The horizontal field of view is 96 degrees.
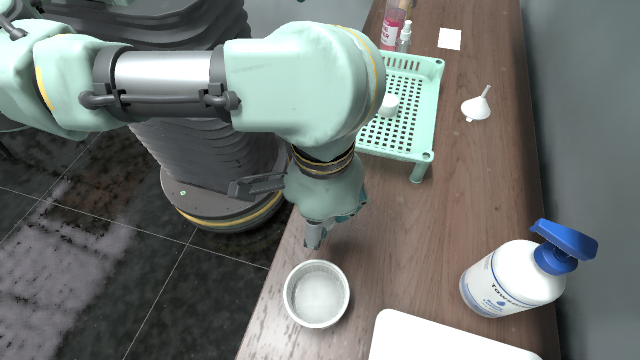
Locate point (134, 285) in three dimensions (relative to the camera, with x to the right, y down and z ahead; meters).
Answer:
(-0.786, 0.447, 1.237)

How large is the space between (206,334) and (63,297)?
25.44 inches

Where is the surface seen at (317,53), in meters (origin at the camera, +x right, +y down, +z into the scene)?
(-0.002, -0.076, 0.176)

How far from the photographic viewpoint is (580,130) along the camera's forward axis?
0.480m

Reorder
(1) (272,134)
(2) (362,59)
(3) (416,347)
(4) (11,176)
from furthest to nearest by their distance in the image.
(4) (11,176)
(1) (272,134)
(3) (416,347)
(2) (362,59)

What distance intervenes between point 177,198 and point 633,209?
49.34 inches

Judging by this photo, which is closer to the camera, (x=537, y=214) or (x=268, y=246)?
(x=537, y=214)

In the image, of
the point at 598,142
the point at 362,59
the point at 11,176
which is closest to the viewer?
the point at 362,59

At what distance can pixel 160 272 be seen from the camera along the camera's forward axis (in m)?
1.263

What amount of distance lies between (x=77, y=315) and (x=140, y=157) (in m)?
0.794

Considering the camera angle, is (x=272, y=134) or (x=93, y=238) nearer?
(x=272, y=134)

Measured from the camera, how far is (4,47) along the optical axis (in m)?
0.195

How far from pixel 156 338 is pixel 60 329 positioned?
395mm

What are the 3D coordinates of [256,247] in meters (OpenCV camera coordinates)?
(-0.285, 0.303, 1.311)

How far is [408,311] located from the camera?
1.389ft

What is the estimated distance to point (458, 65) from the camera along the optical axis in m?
0.714

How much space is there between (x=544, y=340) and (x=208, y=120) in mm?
822

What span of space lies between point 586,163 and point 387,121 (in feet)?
1.039

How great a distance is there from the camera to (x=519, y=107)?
0.634m

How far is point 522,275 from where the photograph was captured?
0.315 meters

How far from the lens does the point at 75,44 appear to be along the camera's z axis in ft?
0.615

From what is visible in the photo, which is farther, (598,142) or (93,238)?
(93,238)

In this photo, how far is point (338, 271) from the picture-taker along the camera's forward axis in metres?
0.411
